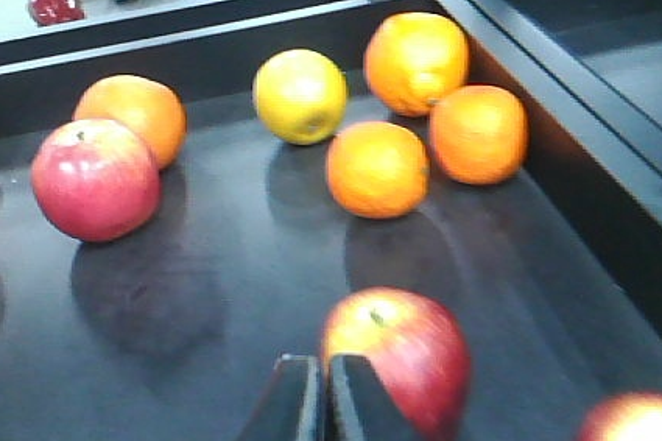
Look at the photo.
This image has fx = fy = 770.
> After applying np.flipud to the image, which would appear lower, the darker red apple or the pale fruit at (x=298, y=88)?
The pale fruit.
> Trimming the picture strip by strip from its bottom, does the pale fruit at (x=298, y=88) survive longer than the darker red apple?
Yes.
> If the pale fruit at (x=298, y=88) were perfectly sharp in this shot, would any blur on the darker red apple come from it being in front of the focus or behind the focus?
In front of the focus.
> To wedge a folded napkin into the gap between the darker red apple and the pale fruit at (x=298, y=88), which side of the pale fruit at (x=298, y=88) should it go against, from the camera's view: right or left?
Right.
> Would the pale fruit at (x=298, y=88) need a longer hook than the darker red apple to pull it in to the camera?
Yes.
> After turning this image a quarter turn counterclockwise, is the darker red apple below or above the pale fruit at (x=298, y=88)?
Above.
